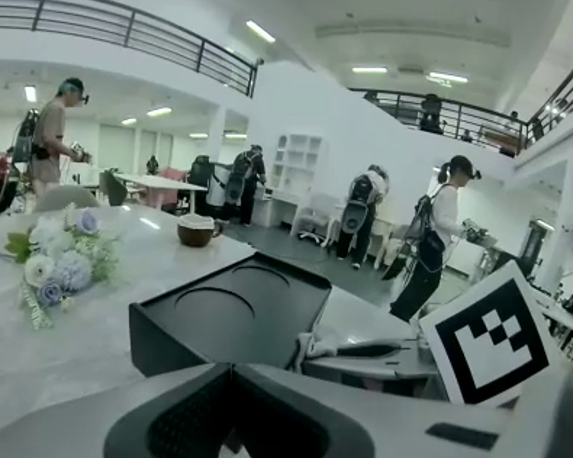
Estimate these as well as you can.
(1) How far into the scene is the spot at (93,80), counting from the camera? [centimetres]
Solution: 240.0 centimetres
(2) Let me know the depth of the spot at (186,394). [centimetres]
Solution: 6.0 centimetres
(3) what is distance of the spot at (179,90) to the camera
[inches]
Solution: 130.2 inches
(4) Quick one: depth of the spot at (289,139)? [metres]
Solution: 4.107 metres
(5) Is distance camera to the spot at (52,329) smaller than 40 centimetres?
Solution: yes
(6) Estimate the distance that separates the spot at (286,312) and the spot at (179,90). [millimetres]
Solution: 4395 millimetres
